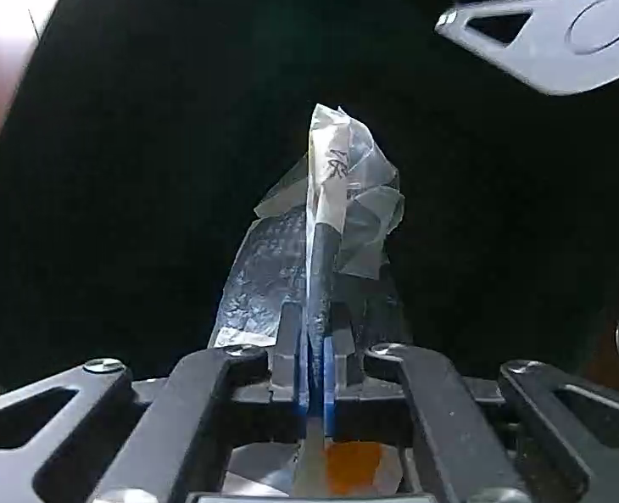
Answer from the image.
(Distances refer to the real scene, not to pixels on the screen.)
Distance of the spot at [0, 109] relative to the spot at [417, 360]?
About 56.6cm apart.
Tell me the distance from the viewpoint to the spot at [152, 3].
Depth: 21.6cm.
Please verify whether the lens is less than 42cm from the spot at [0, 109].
nope
